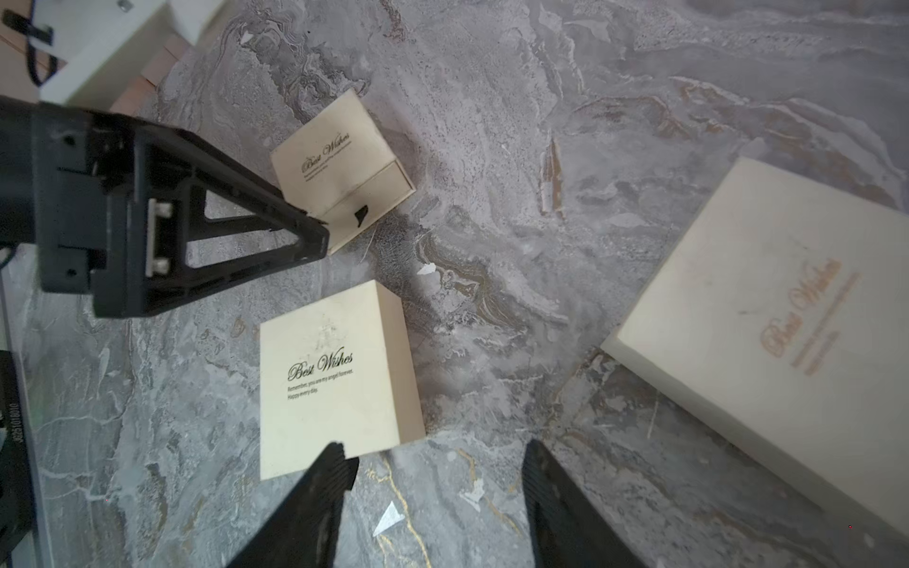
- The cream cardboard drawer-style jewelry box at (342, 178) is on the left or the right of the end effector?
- Pretty sure it's left.
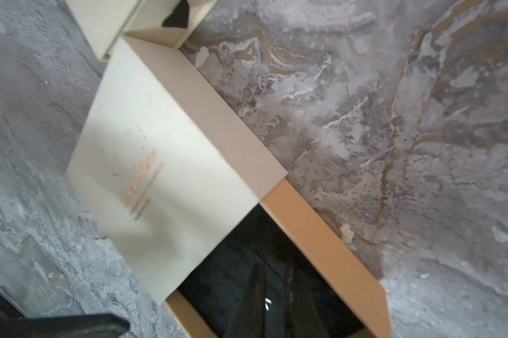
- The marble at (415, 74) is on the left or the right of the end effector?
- Pretty sure it's right.
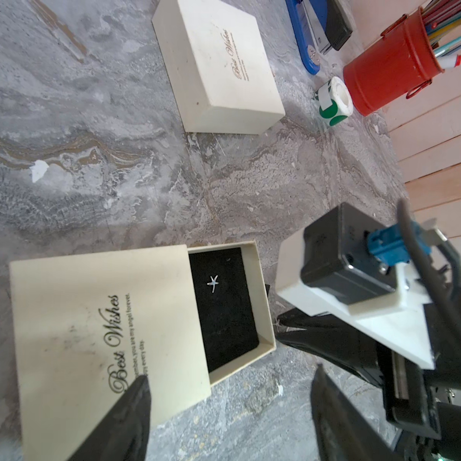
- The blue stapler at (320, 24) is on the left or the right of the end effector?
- Pretty sure it's right.
